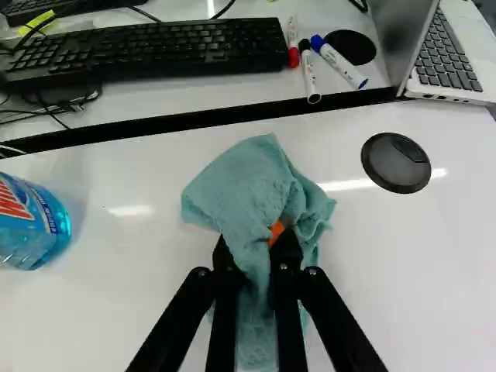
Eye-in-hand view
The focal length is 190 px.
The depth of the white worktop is 0.19 metres.
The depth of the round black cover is 0.24 metres.
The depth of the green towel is 0.12 metres.
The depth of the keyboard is 0.27 metres.
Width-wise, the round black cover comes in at 0.09 metres.
